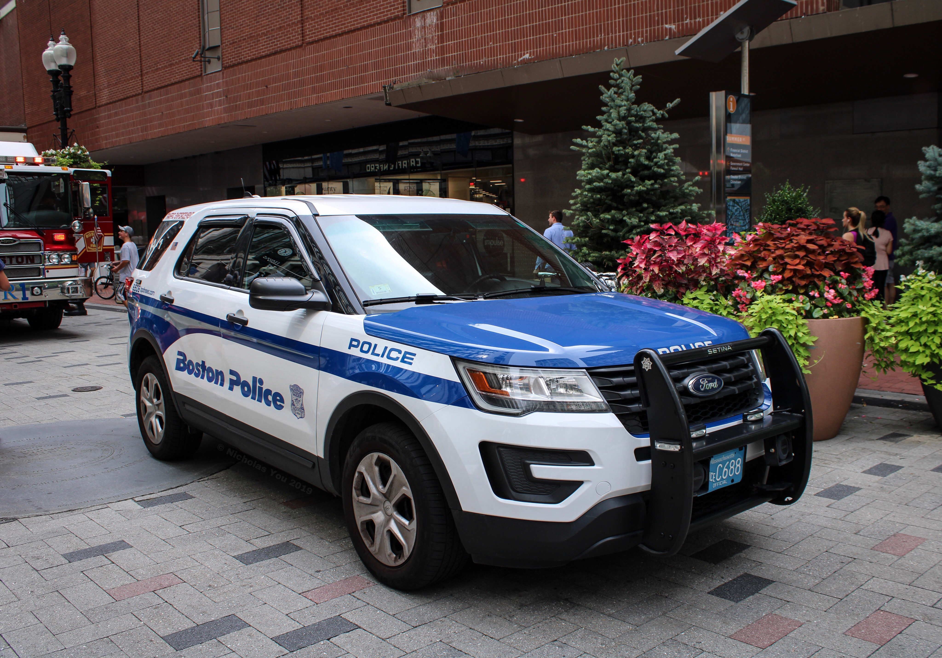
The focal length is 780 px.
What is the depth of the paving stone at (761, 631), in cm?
334.8
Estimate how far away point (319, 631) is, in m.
3.395
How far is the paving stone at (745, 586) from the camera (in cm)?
377.3
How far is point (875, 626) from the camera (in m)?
3.363
